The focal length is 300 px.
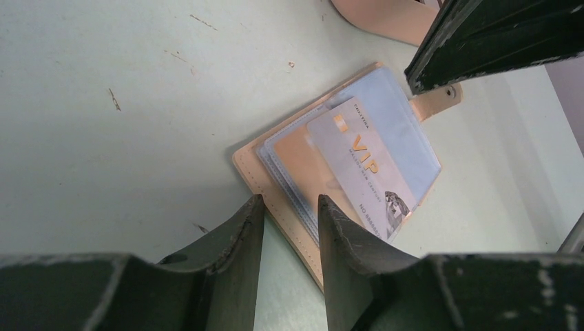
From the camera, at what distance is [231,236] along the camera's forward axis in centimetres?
9.2

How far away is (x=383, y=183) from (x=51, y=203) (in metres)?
0.17

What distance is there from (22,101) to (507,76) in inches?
19.21

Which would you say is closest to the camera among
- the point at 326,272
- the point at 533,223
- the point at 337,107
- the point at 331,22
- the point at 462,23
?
the point at 326,272

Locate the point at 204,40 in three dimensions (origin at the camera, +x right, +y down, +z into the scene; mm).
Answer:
(-49, -69, 161)

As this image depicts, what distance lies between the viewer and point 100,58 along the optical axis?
13.1 cm

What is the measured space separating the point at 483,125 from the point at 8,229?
37.8 centimetres

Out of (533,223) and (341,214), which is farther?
(533,223)

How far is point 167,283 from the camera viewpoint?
1.66 inches

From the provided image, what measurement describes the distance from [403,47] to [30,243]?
0.944 ft

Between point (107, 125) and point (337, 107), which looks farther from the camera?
point (337, 107)

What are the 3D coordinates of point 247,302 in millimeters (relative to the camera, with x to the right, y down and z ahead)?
(-14, 43, 92)

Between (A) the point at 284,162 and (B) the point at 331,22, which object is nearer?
(A) the point at 284,162

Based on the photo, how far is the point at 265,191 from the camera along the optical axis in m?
0.15

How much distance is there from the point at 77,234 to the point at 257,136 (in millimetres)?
93

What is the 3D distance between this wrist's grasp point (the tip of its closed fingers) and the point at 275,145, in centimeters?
3.1

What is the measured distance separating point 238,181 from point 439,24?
134 mm

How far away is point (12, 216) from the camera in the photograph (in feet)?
0.34

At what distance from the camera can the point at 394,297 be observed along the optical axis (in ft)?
0.15

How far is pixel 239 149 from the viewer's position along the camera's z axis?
6.08 inches

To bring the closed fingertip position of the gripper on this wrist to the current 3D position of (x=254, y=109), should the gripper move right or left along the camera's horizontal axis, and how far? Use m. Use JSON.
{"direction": "left", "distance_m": 0.021}

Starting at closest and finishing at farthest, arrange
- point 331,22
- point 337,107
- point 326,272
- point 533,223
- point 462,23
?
point 326,272
point 462,23
point 337,107
point 331,22
point 533,223

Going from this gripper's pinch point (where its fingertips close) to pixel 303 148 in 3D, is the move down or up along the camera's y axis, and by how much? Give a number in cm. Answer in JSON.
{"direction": "up", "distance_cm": 2.8}

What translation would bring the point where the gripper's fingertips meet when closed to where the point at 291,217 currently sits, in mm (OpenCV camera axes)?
(1, 9, 7)

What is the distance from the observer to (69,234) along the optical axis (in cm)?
11.1

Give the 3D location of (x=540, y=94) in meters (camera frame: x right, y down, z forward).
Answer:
(0.373, -0.109, 0.443)

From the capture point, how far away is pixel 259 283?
0.14 m
